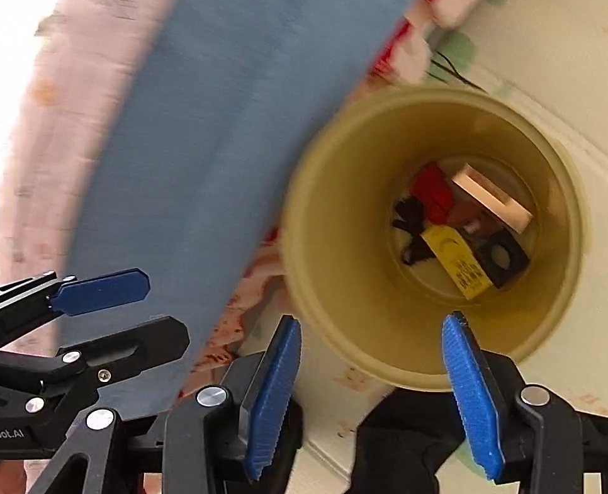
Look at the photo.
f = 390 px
Prompt: Could you tell me how far apart the bin seen at column 333, row 258 and the spot at pixel column 121, row 267 really are?
Response: 23.8 cm

Prompt: Which is at less depth: the bin seen at column 333, row 258 or the spot at pixel column 295, row 63?
Response: the spot at pixel column 295, row 63

Prompt: Depth of the spot at pixel column 388, row 328 from the viewer?
Response: 44.2 cm

Prompt: For this photo, is the spot at pixel column 53, row 218 or the spot at pixel column 532, row 376 closer to the camera?
Response: the spot at pixel column 53, row 218

Prompt: What's the distance from my viewpoint to the spot at pixel column 240, row 127?
Response: 32.6 cm

